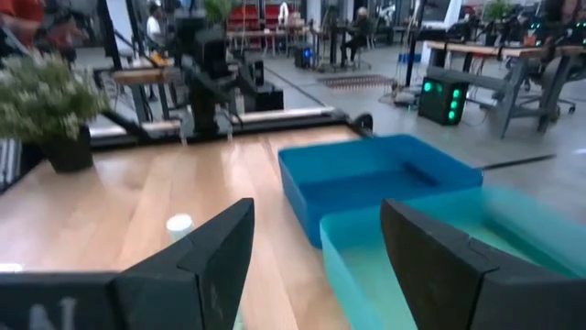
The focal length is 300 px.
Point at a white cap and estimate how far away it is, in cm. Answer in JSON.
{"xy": [179, 224], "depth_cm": 32.7}
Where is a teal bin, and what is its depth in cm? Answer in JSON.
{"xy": [504, 218], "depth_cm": 37.0}
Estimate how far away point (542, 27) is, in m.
3.285
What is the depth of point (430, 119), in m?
3.889
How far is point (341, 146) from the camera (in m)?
0.526
